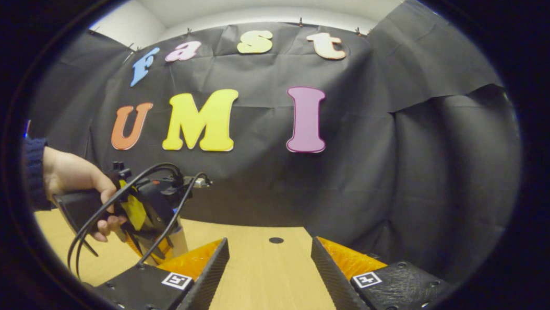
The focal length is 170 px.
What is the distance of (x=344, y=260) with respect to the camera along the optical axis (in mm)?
88

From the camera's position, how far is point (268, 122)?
0.672m

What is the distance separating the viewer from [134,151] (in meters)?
0.655

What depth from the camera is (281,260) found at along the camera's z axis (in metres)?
0.394

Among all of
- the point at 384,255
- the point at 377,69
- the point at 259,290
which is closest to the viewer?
the point at 259,290

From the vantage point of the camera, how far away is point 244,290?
0.790 ft

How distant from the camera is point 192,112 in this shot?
698mm

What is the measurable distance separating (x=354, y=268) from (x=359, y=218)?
0.658 metres

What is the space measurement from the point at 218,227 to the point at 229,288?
0.402 meters

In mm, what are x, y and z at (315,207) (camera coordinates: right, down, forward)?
(175, 252, 672)

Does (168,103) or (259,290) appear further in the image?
(168,103)

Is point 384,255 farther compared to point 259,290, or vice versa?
point 384,255

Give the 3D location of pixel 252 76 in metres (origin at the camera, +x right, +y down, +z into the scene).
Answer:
(-0.104, -0.434, 0.730)

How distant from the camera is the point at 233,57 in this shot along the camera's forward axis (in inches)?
29.91

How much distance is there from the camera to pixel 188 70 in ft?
2.398

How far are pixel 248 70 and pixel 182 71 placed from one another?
389mm

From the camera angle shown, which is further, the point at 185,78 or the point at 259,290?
the point at 185,78

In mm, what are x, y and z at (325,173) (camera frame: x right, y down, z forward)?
(207, 85, 661)

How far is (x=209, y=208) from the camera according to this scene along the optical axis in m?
0.661

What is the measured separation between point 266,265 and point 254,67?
93.5cm

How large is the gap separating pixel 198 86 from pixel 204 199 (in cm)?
62.3

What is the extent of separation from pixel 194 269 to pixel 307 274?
0.378 metres

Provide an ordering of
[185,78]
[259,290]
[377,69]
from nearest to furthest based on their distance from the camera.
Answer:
[259,290] < [377,69] < [185,78]
